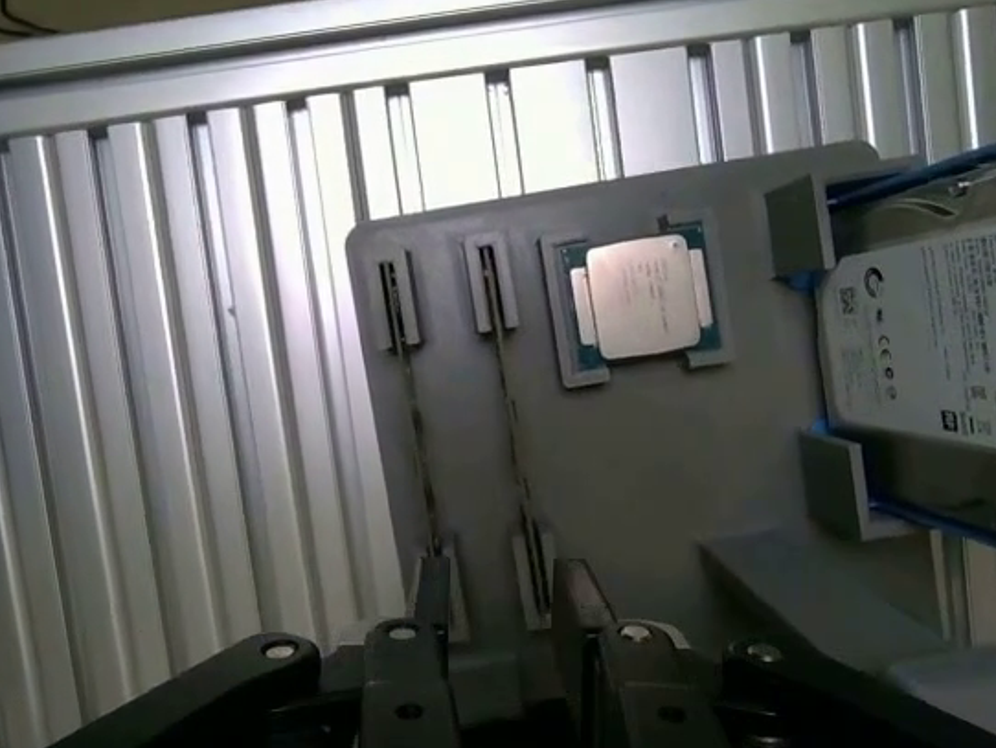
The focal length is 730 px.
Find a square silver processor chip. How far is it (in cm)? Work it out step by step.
Location: (642, 289)
Endpoints: (634, 242), (653, 354)
Size in pixels = √((653 − 634)² + (354 − 242)²) = 114 px
True size ≈ 4.2 cm
Depth = focal length × true size ÷ size in pixels = 730 × 4.2 ÷ 114 = 26.9 cm
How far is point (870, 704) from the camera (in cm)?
8.8
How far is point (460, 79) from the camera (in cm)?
28.3
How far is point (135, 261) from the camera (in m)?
0.288
